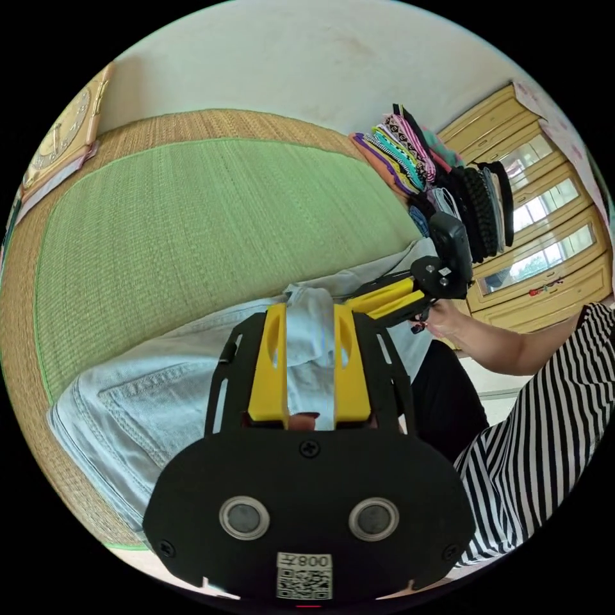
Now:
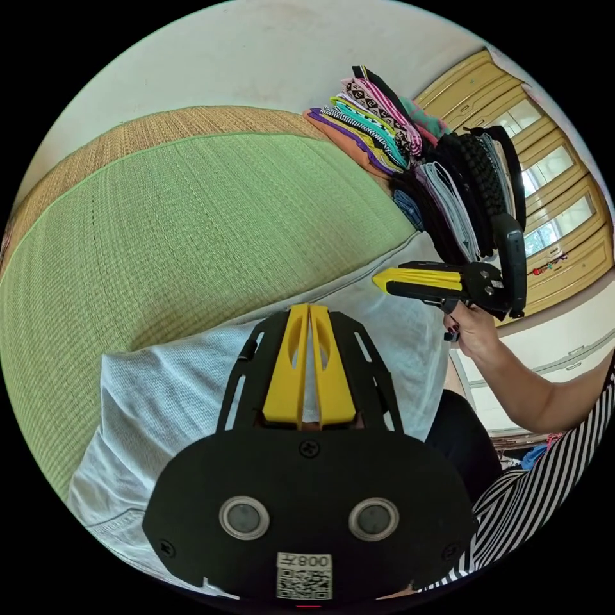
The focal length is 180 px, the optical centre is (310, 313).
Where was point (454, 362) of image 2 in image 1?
hidden
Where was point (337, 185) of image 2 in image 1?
[371, 196]
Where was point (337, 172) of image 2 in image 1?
[371, 187]
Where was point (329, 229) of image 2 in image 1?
[365, 220]
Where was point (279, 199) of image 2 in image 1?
[338, 197]
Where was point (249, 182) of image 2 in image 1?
[321, 182]
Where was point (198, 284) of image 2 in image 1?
[301, 224]
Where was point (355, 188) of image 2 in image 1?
[382, 200]
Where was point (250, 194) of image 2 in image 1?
[323, 190]
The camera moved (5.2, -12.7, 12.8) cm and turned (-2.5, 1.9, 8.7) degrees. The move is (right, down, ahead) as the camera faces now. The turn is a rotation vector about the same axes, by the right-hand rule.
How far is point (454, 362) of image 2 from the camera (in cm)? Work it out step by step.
In image 1: hidden, so can't triangulate
Depth ≈ 123.0 cm
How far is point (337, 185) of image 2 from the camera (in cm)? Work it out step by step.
In image 1: (371, 196)
Lens distortion: too large to triangulate
Depth ≈ 29.1 cm
